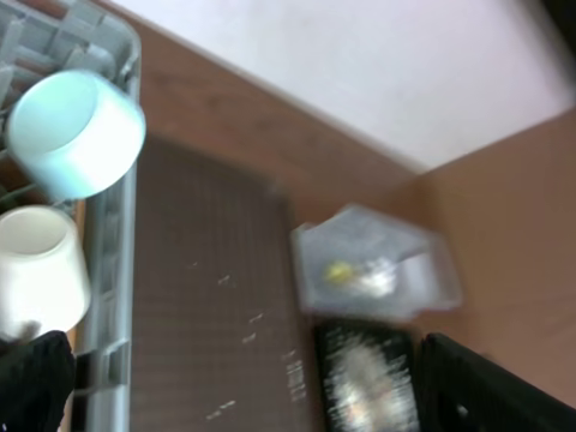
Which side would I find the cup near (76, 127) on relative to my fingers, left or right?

Left.

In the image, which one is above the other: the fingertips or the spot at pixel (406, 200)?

The spot at pixel (406, 200).

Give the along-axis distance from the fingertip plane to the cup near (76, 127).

243mm.

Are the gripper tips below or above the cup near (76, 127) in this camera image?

Below.

